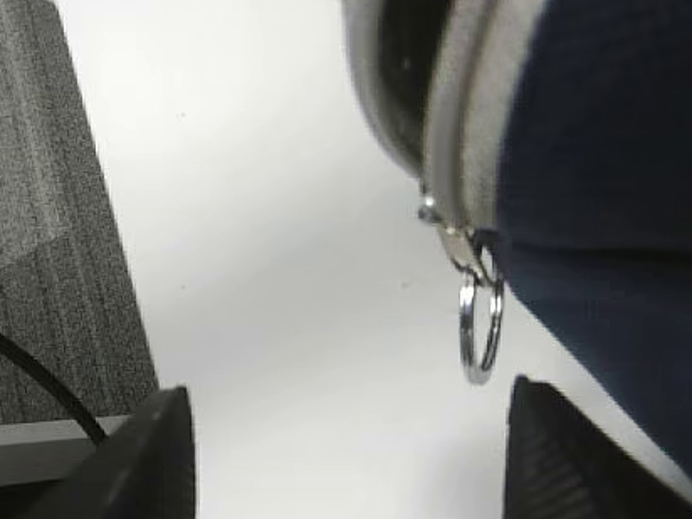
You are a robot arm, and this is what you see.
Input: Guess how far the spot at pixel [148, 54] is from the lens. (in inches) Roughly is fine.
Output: Approximately 11 inches
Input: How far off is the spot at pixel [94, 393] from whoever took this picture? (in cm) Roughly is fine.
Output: Approximately 113 centimetres
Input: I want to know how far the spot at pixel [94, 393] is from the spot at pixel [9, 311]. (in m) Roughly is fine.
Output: Approximately 0.21 metres
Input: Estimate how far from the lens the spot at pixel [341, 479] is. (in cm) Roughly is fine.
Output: Approximately 21 centimetres
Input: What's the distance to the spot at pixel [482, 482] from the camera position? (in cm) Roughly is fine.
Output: Approximately 20 centimetres
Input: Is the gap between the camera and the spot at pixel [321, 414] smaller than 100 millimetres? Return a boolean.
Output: False
